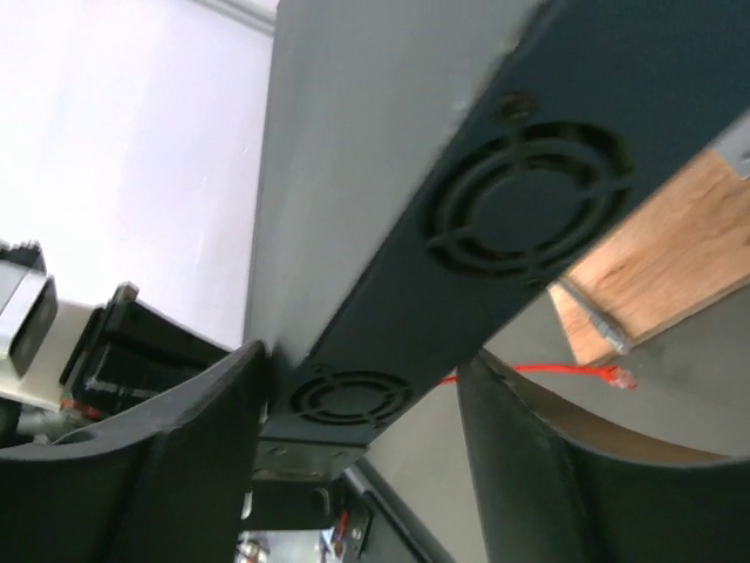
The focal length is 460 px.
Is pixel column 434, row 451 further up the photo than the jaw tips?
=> No.
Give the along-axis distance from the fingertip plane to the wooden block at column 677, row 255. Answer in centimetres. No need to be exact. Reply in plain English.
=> The along-axis distance from the fingertips to the wooden block at column 677, row 255 works out to 15 centimetres.
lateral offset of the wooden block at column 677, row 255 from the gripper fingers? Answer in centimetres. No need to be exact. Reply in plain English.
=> Laterally, the wooden block at column 677, row 255 lies away from the gripper tips by 23 centimetres to the right.
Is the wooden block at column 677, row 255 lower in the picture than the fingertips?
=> No.
